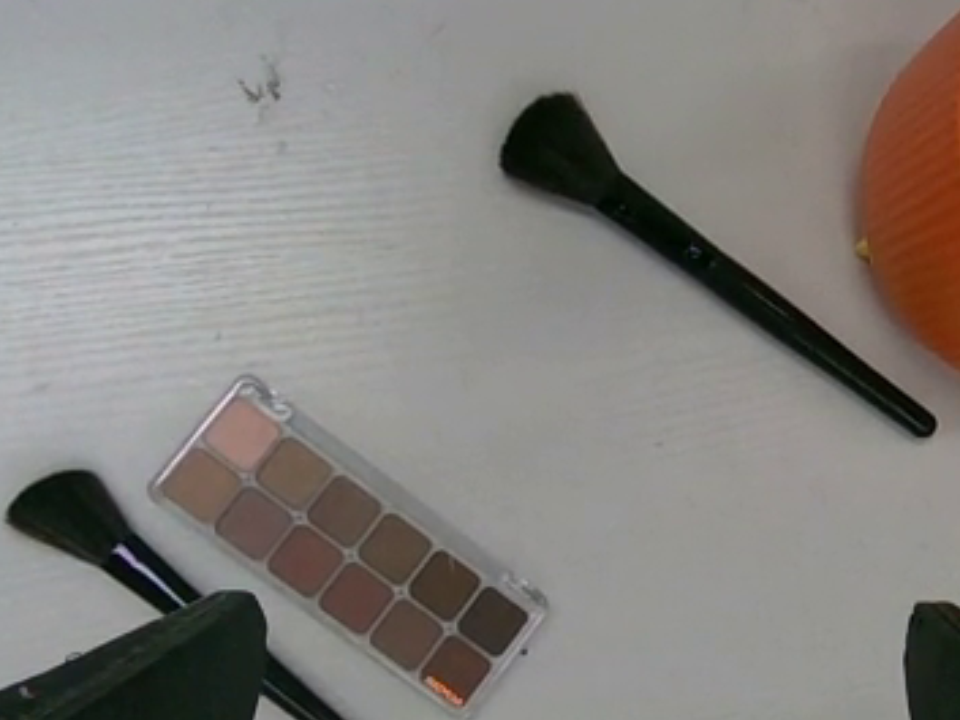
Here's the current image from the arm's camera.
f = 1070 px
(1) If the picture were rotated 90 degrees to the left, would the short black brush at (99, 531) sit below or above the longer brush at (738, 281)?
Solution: below
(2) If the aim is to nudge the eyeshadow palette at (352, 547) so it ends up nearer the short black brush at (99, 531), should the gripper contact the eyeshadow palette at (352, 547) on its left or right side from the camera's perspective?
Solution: right
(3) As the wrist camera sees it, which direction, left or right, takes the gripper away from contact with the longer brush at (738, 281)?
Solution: left
